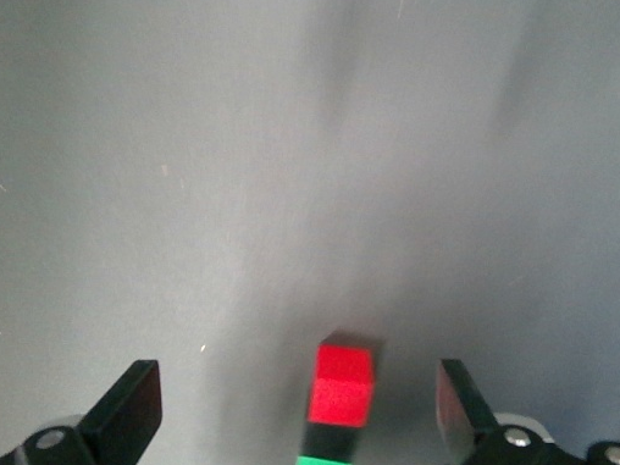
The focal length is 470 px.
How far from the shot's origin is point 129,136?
0.275 metres

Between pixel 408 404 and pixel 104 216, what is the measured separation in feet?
0.792

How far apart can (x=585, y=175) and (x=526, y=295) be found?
0.083 meters

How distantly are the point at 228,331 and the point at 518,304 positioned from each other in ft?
0.627

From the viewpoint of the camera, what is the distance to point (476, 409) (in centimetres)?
11.9

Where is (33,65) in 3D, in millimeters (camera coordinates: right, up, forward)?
(-156, 95, 264)

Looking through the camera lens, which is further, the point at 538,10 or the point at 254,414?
the point at 254,414

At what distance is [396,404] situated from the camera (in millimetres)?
338

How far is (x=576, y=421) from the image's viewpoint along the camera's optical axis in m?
0.332

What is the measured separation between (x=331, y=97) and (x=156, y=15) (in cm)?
10.4

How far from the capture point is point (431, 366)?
32.5 centimetres

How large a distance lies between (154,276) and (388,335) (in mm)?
159

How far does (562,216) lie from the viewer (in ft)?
0.906

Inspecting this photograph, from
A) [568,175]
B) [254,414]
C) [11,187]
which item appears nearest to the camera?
[568,175]

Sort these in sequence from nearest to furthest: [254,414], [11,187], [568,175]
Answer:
[568,175]
[11,187]
[254,414]

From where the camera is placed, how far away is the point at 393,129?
264mm

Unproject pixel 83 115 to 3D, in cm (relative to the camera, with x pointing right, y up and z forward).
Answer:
(-13.1, 6.8, 27.3)

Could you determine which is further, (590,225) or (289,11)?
(590,225)

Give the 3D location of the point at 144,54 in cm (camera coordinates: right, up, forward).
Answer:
(-9.1, 9.9, 25.8)

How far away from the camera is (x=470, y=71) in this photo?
24.9 centimetres

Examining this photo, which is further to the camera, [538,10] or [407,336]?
[407,336]

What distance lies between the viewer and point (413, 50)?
0.247 meters

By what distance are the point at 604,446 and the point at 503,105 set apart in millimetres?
197
